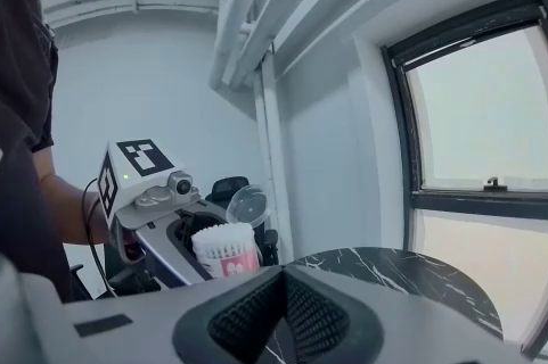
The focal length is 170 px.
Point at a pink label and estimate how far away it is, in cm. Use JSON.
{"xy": [245, 262], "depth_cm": 12.4}
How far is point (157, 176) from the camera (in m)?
0.147
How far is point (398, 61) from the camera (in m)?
0.740
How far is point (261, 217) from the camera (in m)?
0.207
